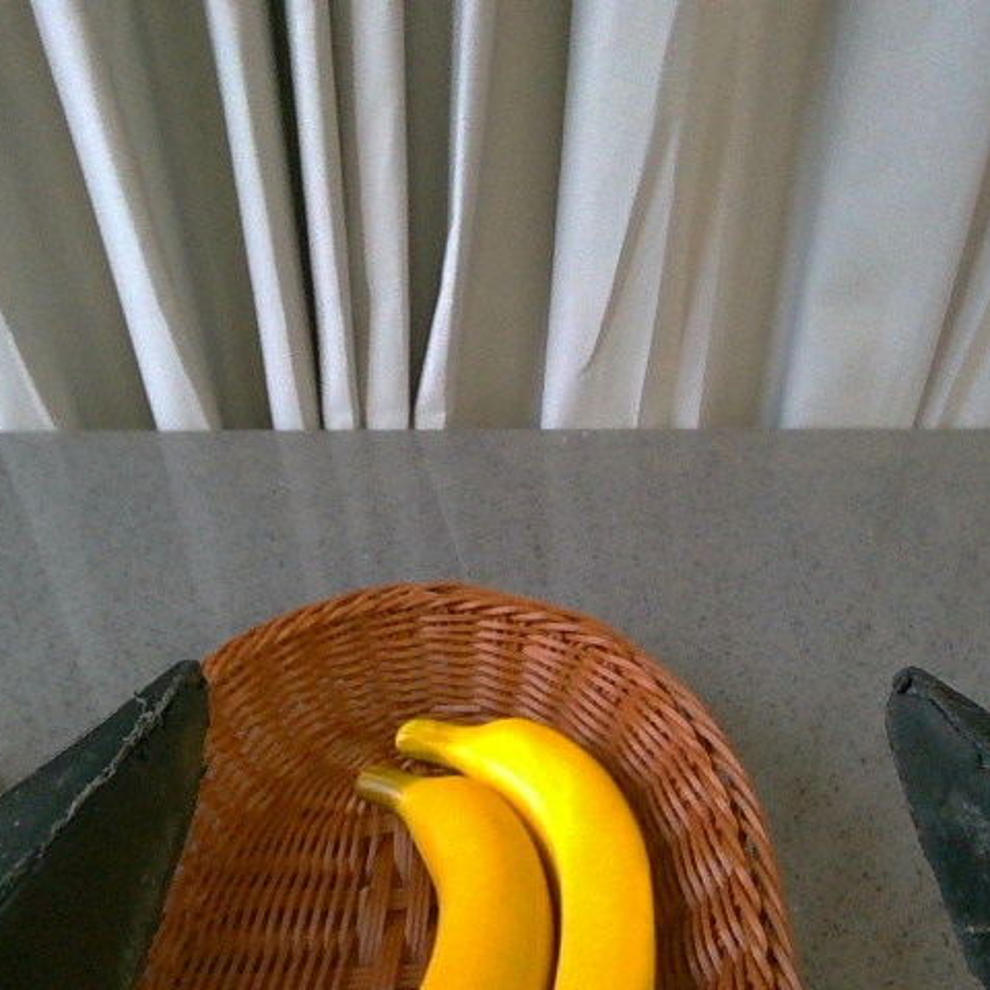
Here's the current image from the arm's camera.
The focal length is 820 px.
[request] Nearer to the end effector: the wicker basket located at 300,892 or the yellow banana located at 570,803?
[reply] the yellow banana
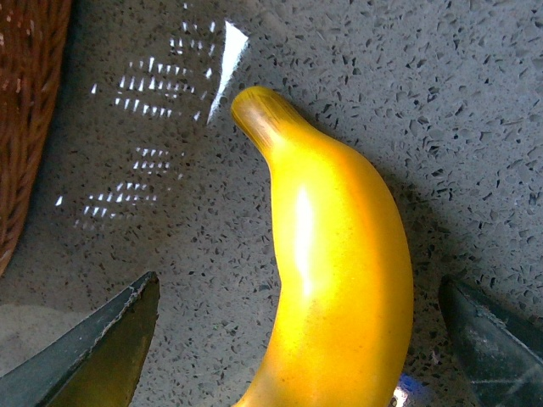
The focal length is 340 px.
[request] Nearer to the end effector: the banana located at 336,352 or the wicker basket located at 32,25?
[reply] the banana
